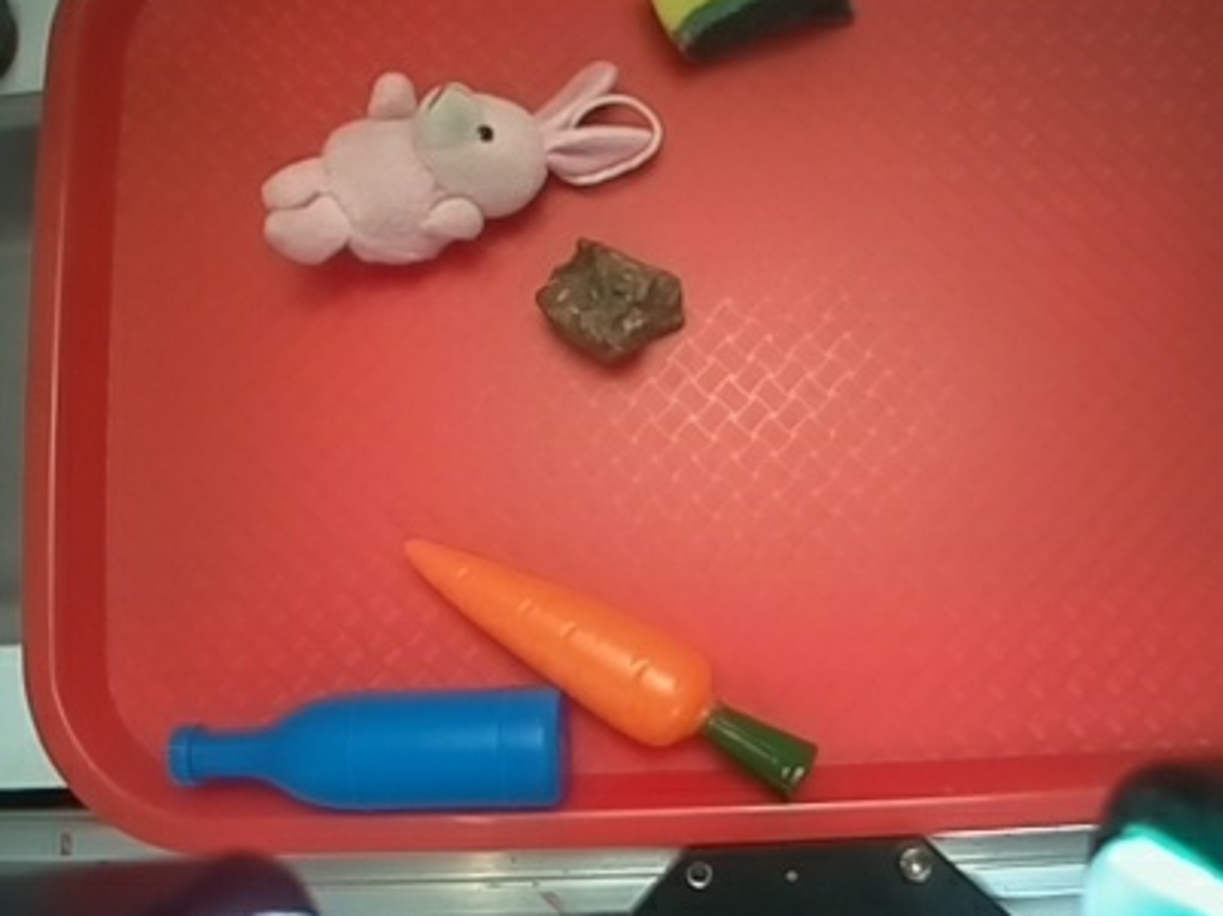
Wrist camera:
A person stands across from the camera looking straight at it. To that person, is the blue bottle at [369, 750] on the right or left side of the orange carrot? right
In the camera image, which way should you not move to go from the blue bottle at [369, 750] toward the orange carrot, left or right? left
